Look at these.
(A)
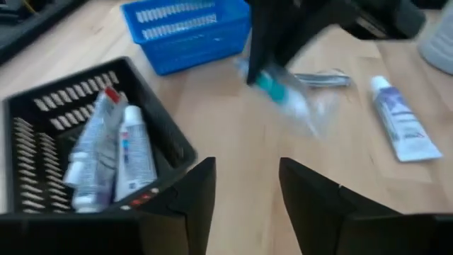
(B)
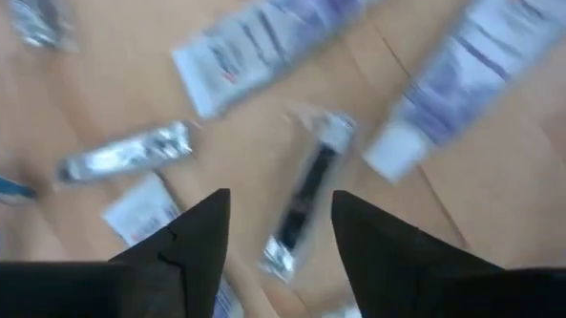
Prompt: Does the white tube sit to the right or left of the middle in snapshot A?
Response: right

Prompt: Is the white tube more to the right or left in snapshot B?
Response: right

